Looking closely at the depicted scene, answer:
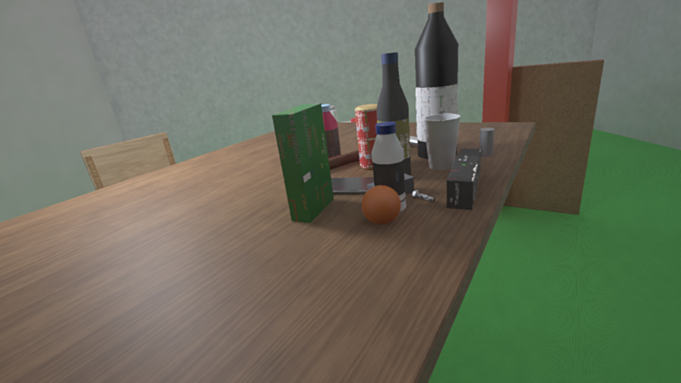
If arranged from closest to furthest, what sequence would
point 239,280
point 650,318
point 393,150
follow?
point 239,280 < point 393,150 < point 650,318

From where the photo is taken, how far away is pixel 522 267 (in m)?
1.766

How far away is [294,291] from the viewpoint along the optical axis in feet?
1.215

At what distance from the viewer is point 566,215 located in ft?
7.268

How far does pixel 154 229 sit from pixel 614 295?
1.858m

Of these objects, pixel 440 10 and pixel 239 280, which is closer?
pixel 239 280

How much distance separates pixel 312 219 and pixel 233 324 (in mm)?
222

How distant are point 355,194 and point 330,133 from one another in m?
0.234

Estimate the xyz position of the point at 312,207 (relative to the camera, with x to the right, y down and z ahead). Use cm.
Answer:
(-4.3, 2.6, 52.5)

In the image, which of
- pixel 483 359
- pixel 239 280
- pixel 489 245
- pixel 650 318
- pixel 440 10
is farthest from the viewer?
pixel 489 245

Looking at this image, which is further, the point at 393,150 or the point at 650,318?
the point at 650,318

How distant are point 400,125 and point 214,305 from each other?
1.406 ft

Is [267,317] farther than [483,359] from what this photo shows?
No

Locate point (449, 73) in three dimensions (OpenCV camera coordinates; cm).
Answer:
(22.1, -23.9, 67.9)

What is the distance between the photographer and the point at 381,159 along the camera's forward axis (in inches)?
19.43

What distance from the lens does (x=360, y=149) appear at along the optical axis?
2.365ft

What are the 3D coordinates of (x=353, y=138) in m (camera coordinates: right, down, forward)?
(0.038, -0.162, 1.028)

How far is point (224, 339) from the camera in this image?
316 millimetres

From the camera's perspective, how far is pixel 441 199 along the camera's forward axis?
54.9 centimetres

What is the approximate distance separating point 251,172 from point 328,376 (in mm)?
616

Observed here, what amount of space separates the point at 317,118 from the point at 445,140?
26.8cm

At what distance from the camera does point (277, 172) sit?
794mm

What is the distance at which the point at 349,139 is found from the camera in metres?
1.025
